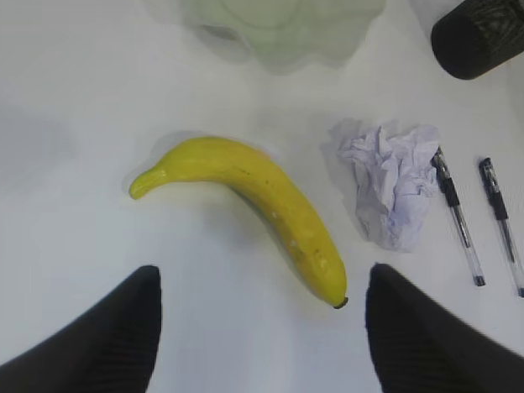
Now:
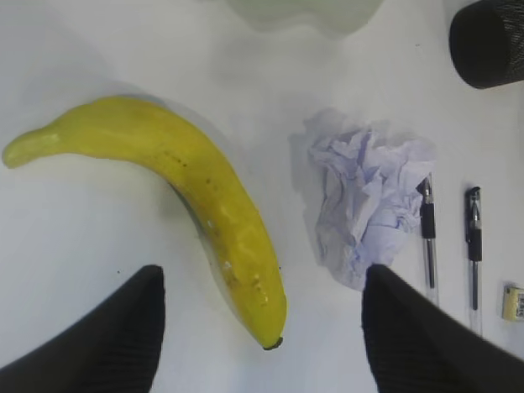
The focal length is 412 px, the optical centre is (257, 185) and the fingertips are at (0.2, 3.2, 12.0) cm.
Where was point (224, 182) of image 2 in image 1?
[277, 180]
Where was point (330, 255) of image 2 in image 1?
[372, 229]
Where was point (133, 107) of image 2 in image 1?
[207, 141]
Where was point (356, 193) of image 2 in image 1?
[379, 173]
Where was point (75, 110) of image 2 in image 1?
[171, 152]
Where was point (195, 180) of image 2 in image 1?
[257, 183]
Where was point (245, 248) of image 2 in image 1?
[304, 227]
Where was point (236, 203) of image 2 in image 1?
[289, 195]
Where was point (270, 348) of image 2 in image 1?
[339, 307]
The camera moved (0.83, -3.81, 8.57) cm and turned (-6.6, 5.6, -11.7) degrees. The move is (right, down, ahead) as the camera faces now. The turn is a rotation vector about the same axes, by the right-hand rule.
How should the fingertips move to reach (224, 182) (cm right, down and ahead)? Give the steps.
Match in image 1: (277, 180)
Lens distortion: small
Corrected for the turn = (277, 180) rotated by (6.6, -5.6, 11.7) degrees = (242, 133)
Shift in y = 133 - 182 = -49 px
Pixels from centre = 133 - 185 = -52 px
Depth = (focal length × move down - pixels from centre × move ahead) / shift = (412 × (-3.81) - (-52) × 8.57) / (-49) = (-1569.72 - (-445.64)) / (-49) = -1124.08 / (-49) = 22.9 cm
Right of the camera = (x - centre x) × depth / focal length = (224 - 257) × 22.9 / 412 = -1.8 cm
Down from the camera = (y - centre y) × depth / focal length = (182 - 185) × 22.9 / 412 = -0.2 cm
Offset = (right, down, depth) - fingertips = (-1.8, -0.2, 22.9) - (0.2, 3.2, 12.0) = (-2.0, -3.4, 10.9) cm
Between the fingers? no
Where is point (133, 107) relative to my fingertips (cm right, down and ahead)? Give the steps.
Match in image 1: (207, 141)
Lens distortion: small
Corrected for the turn = (207, 141) rotated by (6.6, -5.6, 11.7) degrees = (180, 78)
Shift in x = 180 - 133 = 47 px
Pixels from centre = 180 - 257 = -77 px
Depth = (focal length × move right - pixels from centre × move ahead) / shift = (412 × 0.83 - (-77) × 8.57) / 47 = (341.96 - (-659.89)) / 47 = 1001.85 / 47 = 21.3 cm
Right of the camera = (x - centre x) × depth / focal length = (133 - 257) × 21.3 / 412 = -6.4 cm
Down from the camera = (y - centre y) × depth / focal length = (107 - 185) × 21.3 / 412 = -4.0 cm
Offset = (right, down, depth) - fingertips = (-6.4, -4.0, 21.3) - (0.2, 3.2, 12.0) = (-6.6, -7.2, 9.3) cm
Between the fingers? no
